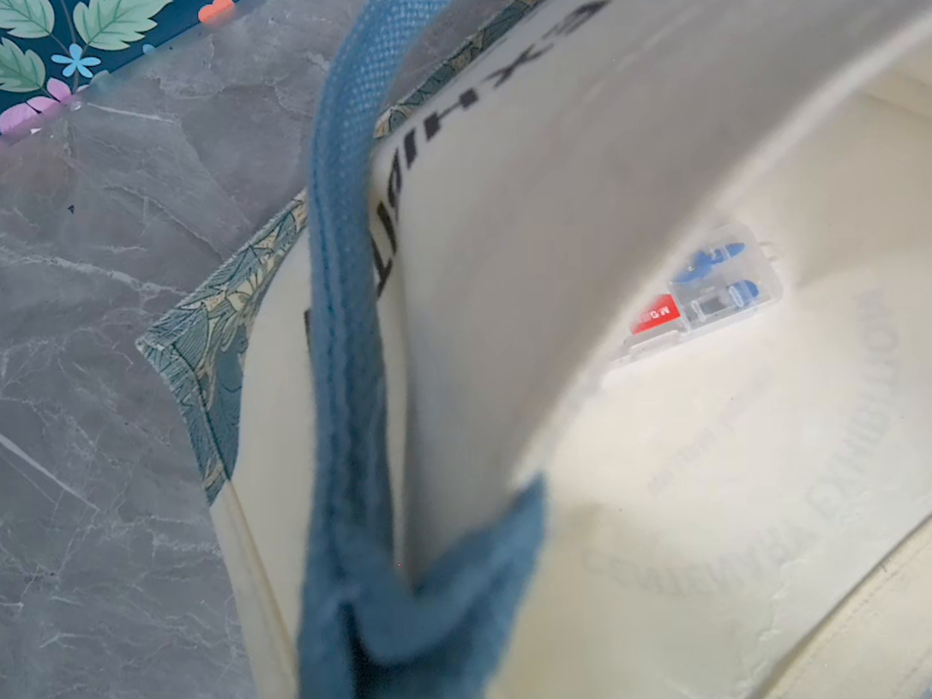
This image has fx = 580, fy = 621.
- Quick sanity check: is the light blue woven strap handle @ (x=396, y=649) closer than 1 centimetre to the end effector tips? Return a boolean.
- False
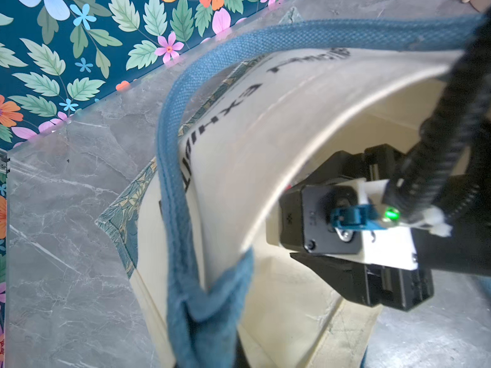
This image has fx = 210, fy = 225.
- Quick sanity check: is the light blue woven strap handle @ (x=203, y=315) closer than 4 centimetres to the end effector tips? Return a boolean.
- True
